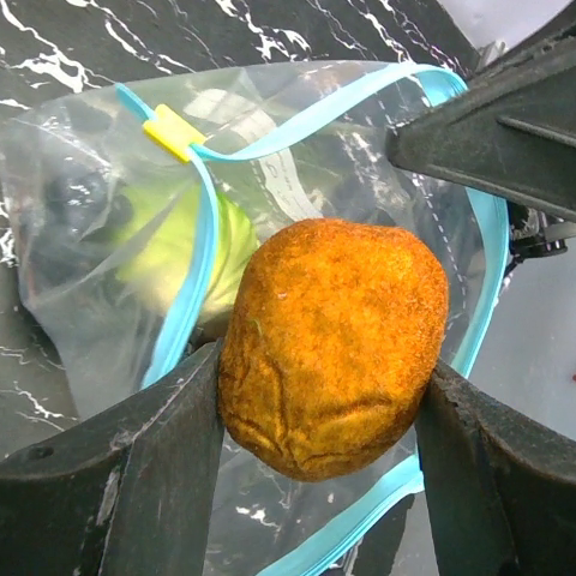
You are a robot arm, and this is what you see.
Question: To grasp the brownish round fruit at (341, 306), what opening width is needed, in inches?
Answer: 1.8 inches, roughly.

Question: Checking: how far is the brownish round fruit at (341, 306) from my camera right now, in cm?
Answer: 11.0 centimeters.

